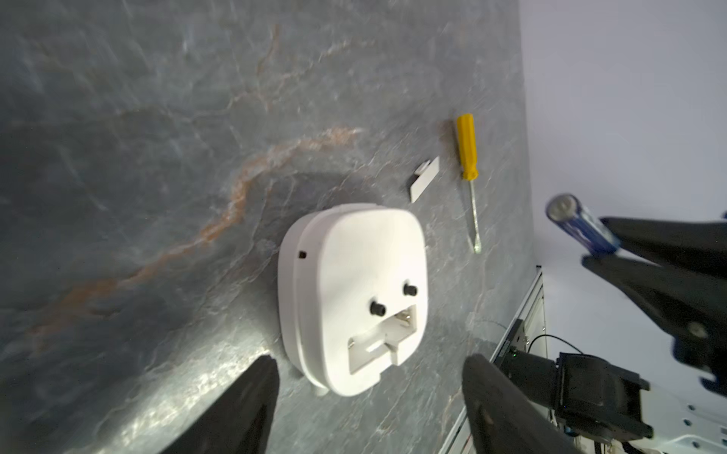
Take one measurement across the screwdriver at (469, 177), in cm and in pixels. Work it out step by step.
Physical span ≈ 15.9 cm
Endpoints: (464, 114), (477, 253)
Span in the image = √((477 - 464)² + (253 - 114)²) = 140 px
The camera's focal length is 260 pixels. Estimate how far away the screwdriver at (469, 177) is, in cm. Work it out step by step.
Depth = focal length × physical span / span in the image = 260 × 15.9 / 140 = 29.5 cm
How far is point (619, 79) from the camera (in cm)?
44.2
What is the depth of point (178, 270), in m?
0.107
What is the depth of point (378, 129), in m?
0.196
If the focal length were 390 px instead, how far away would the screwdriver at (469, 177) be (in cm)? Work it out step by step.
Depth = focal length × physical span / span in the image = 390 × 15.9 / 140 = 44.3 cm
